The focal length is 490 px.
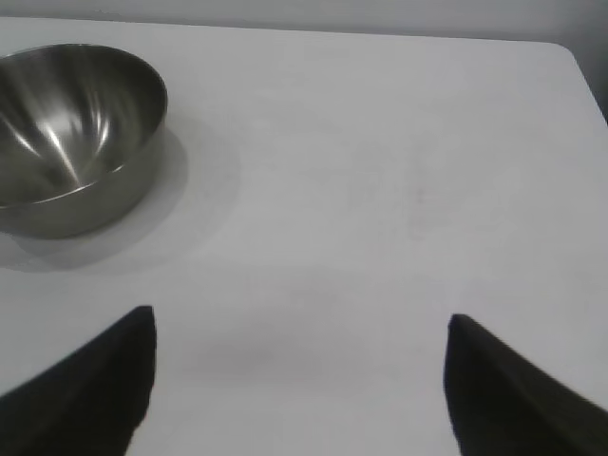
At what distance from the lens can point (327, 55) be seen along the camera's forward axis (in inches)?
24.20

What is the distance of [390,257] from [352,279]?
0.128 ft

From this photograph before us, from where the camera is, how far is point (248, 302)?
37.5cm

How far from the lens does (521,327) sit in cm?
36.0

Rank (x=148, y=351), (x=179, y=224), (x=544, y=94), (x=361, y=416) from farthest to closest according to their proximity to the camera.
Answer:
(x=544, y=94) → (x=179, y=224) → (x=361, y=416) → (x=148, y=351)

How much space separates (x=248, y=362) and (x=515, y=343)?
0.19m

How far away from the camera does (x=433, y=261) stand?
0.40 metres

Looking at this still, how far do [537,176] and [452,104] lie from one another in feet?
0.42

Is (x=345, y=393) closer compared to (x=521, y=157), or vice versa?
(x=345, y=393)

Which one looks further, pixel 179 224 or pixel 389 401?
pixel 179 224

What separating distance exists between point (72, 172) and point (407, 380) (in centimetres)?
35.3

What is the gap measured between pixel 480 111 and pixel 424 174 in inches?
4.89

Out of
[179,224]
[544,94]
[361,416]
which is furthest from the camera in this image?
[544,94]

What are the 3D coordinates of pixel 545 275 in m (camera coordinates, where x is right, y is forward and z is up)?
(0.190, 0.391, -0.046)

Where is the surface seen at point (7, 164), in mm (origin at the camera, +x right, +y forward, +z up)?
(-267, 438, 47)

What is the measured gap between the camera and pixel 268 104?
54.4 cm

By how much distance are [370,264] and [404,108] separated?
0.22 m

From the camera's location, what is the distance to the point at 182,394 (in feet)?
1.08

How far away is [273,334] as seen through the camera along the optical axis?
1.170 feet

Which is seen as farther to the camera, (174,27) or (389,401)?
(174,27)

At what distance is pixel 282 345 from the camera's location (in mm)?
351

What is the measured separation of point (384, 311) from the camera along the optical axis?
0.37 metres

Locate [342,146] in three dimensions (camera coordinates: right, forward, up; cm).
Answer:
(3.6, 49.6, 7.2)
